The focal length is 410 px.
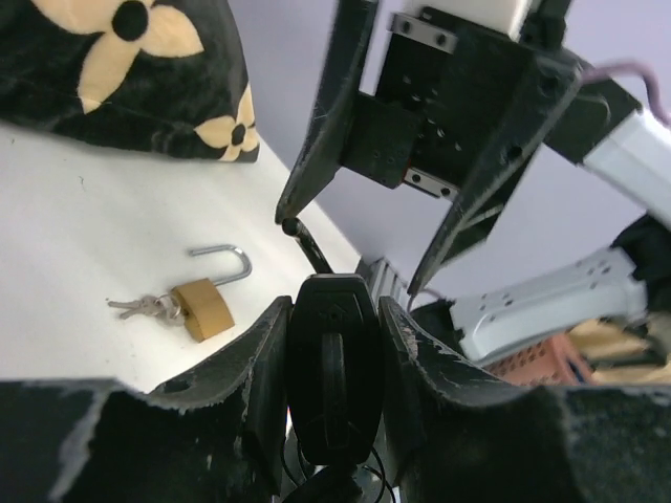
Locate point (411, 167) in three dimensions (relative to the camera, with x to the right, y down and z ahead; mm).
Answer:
(43, -52, 253)

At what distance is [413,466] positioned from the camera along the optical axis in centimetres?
8.0

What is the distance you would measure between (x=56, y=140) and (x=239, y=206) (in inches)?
8.59

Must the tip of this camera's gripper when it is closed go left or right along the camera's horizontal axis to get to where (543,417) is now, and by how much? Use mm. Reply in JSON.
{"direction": "right", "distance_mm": 20}

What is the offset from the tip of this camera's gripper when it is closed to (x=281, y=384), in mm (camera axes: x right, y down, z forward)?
(-15, 19, -32)

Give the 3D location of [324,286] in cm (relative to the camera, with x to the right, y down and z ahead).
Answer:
(-0.5, 1.1, 12.1)

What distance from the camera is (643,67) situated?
0.60 metres

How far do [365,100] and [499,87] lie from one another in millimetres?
73

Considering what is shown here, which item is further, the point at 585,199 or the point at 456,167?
the point at 585,199

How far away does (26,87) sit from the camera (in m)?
0.32

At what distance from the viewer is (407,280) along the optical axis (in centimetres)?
84.9

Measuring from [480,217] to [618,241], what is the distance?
1.070ft

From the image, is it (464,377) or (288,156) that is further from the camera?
(288,156)

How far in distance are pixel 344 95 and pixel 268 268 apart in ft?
1.12

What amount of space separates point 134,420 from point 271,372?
0.06 m

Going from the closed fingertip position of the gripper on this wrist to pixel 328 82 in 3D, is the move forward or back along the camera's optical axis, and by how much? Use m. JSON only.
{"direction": "forward", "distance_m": 0.062}

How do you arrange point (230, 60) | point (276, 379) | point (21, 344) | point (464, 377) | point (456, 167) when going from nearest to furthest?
point (464, 377) → point (276, 379) → point (456, 167) → point (21, 344) → point (230, 60)

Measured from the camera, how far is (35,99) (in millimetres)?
329

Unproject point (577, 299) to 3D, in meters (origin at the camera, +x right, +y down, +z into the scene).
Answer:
(0.249, 0.051, 0.430)

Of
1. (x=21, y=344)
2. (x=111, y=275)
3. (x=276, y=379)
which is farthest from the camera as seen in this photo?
(x=111, y=275)

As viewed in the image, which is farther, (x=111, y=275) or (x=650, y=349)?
(x=650, y=349)

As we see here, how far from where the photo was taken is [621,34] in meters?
0.59

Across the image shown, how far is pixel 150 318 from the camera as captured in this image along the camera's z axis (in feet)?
1.16

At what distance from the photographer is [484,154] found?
19.2 centimetres

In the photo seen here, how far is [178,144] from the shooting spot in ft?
1.52

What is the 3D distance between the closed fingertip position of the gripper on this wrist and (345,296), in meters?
0.03

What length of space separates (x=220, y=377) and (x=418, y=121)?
7.58 inches
